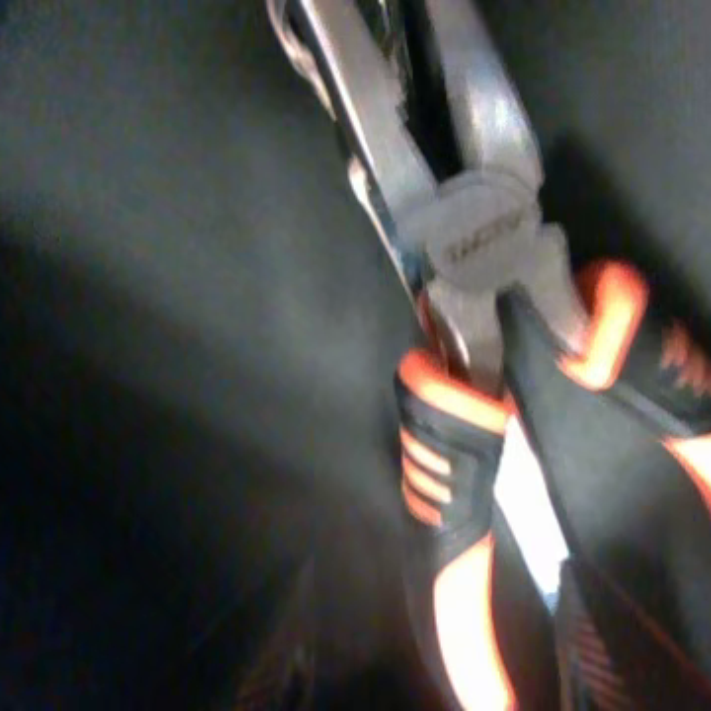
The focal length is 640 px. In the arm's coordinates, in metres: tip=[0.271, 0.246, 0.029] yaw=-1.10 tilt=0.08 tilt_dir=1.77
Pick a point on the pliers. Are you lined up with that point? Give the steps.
Pliers: at (490, 382)
Going straight down, the gripper lands at: (434, 583)
Error right in the image ≈ 0.007 m
Error up in the image ≈ 0.028 m
Image right, in the arm's axes = (cos(yaw), sin(yaw)) = (cos(-1.10), sin(-1.10)) = (0.454, -0.891)
Image up, in the arm's axes = (-sin(yaw), cos(yaw)) = (0.891, 0.454)
Move = error right * image right + error up * image up = 0.007 * (0.454, -0.891) + 0.028 * (0.891, 0.454) = (0.028, 0.006) m
New position = tip + move = (0.271, 0.246) + (0.028, 0.006) = (0.299, 0.252) m
Length of the move = sqrt(0.028^2 + 0.006^2) = 0.029 m
Lined up (within 0.02 m)? 0.029 >= 0.02, so no
